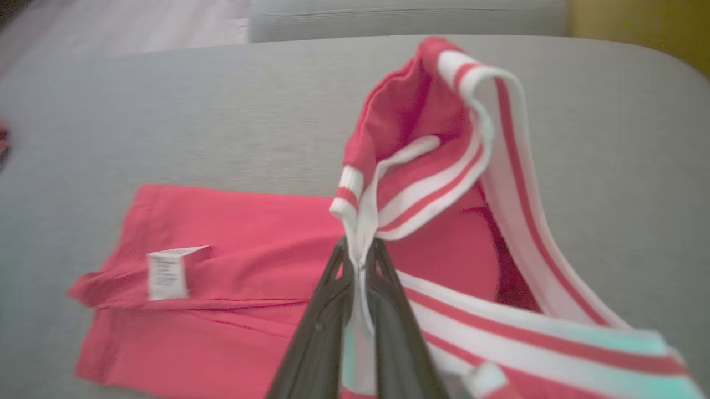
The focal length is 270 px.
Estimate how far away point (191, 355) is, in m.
0.185
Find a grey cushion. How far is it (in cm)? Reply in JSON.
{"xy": [284, 20], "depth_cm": 45.9}
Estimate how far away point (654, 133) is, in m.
0.237
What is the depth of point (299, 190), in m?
0.234
